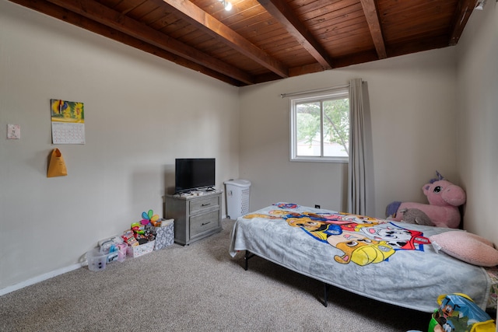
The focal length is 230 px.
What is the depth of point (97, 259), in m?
2.369
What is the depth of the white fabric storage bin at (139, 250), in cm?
271.7
